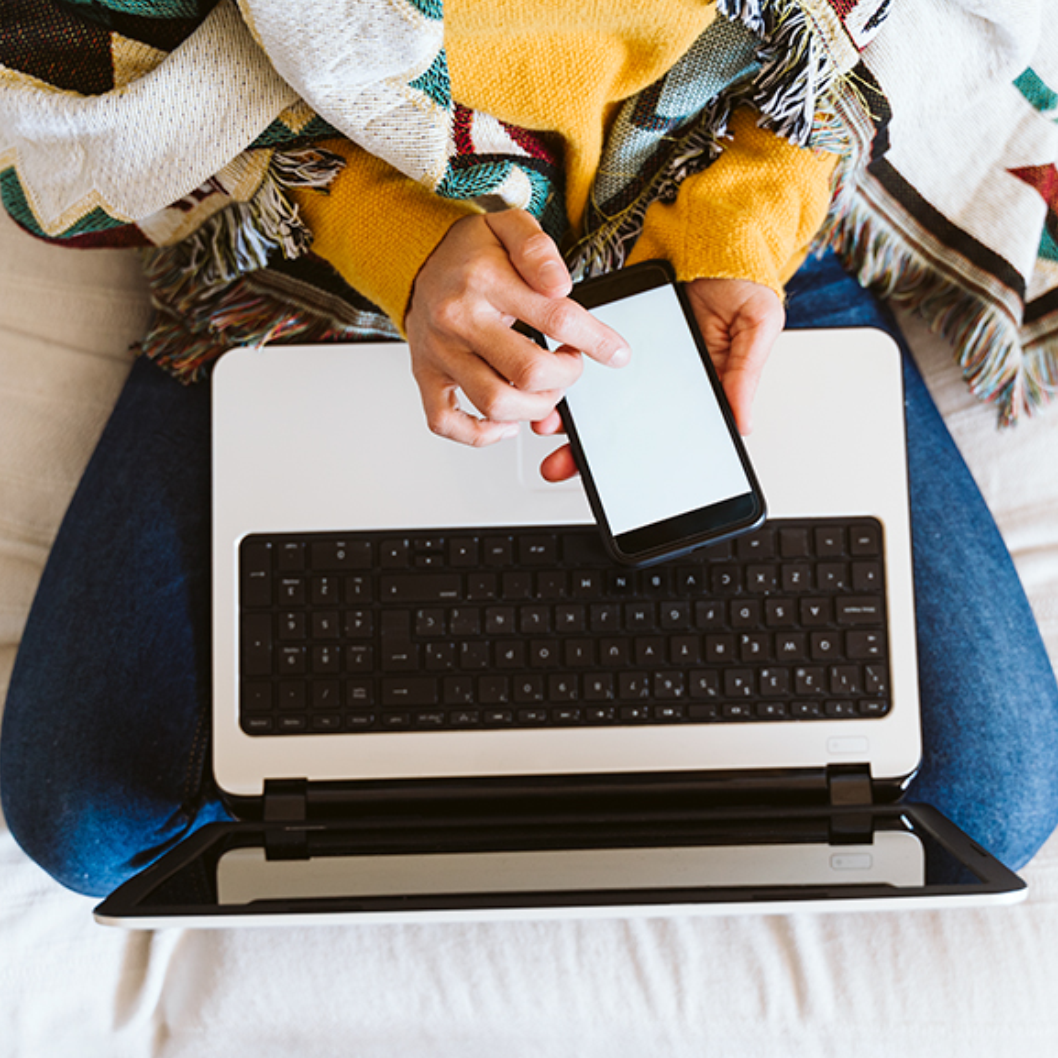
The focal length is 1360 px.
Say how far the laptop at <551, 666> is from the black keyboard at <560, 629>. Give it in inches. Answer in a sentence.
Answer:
distance from the laptop at <551, 666> to the black keyboard at <560, 629> is roughly 0.7 inches
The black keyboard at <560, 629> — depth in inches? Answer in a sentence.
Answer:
As far as I can tell, the black keyboard at <560, 629> is 27.0 inches from the camera.
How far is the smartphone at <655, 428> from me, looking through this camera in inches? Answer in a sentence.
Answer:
Measured from the camera, the smartphone at <655, 428> is 25.5 inches away.
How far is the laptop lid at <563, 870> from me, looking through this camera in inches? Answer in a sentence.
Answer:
The image puts the laptop lid at <563, 870> at a depth of 24.7 inches.
